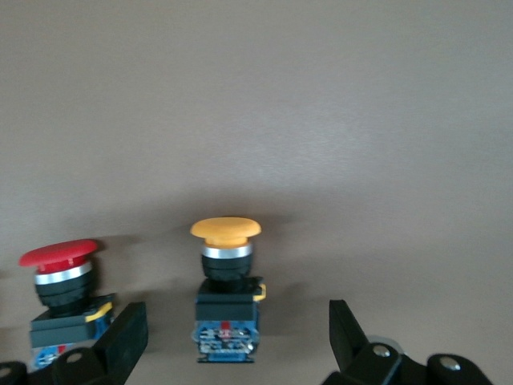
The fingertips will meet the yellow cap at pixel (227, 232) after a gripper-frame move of 0.2 inches left, 1.5 inches up and 0.5 inches forward.
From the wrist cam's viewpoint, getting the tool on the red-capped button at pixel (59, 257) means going up.
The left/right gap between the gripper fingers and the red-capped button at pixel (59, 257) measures 4.0 inches left.
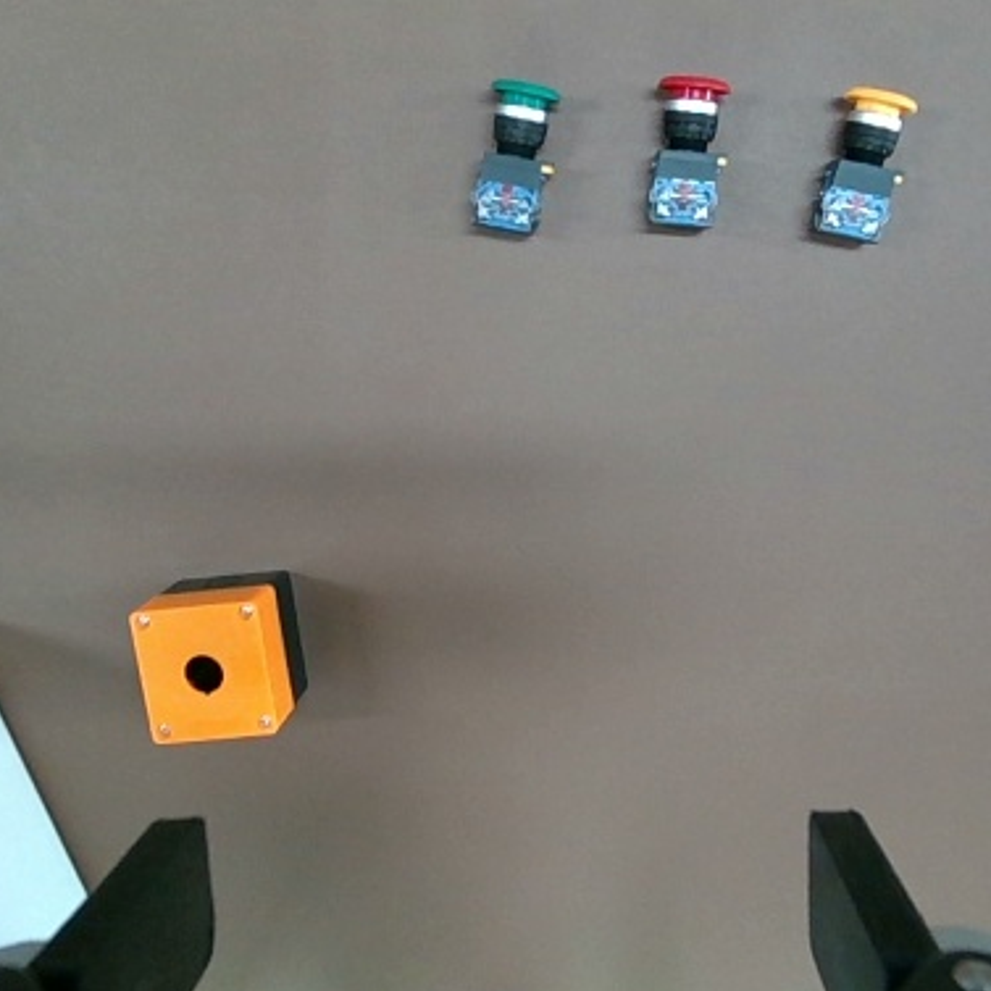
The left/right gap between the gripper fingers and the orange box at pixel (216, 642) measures 7.2 inches left.
